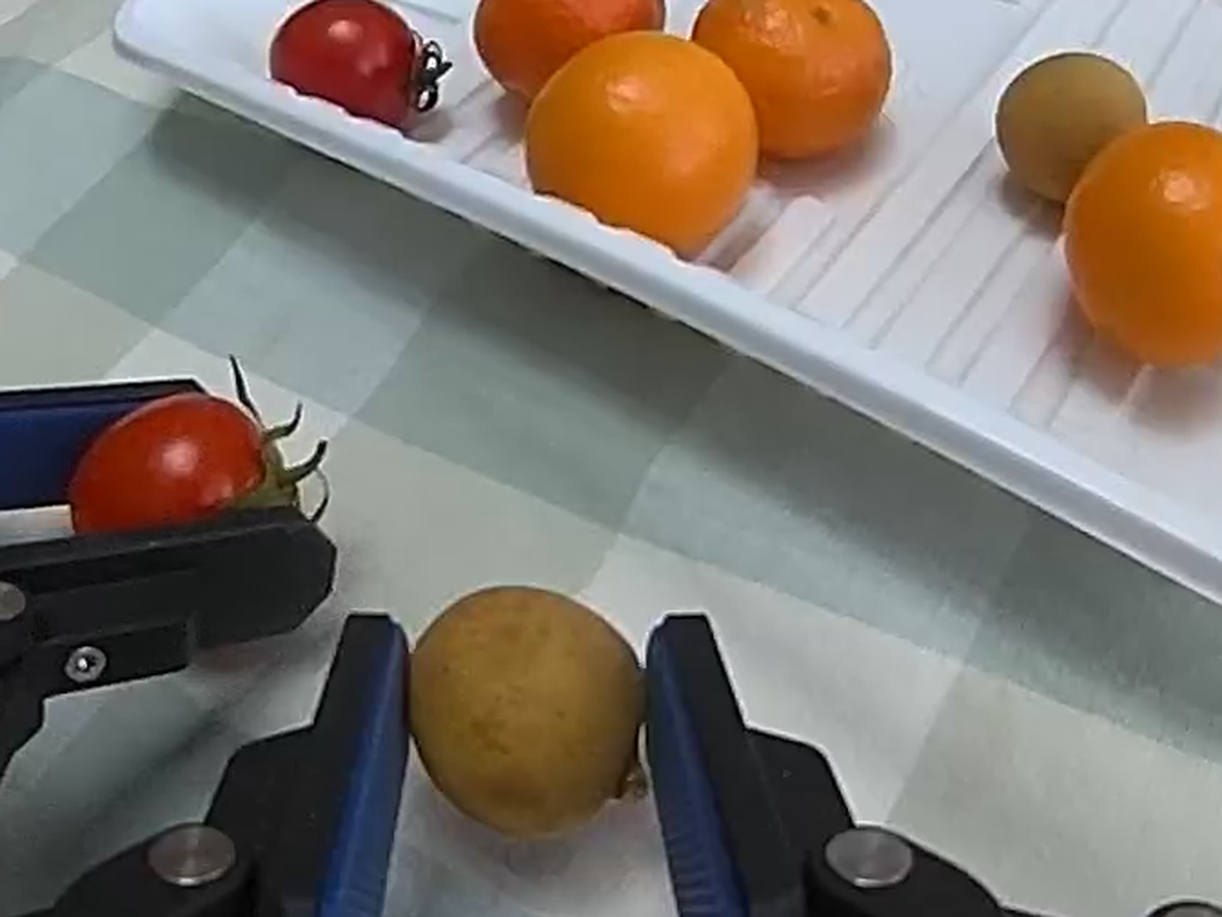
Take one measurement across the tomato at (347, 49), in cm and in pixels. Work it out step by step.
True span ≈ 3.5 cm
Edge pixels: (284, 23), (438, 88)
Apparent span = √((438 − 284)² + (88 − 23)²) = 167 px
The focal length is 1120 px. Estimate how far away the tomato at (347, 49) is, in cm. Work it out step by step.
Depth = focal length × true span / apparent span = 1120 × 3.5 / 167 = 23.5 cm
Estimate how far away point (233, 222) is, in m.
0.23
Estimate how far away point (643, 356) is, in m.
0.18
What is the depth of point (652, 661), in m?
0.12
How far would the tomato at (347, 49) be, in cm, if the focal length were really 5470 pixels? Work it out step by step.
Depth = focal length × true span / apparent span = 5470 × 3.5 / 167 = 114.6 cm
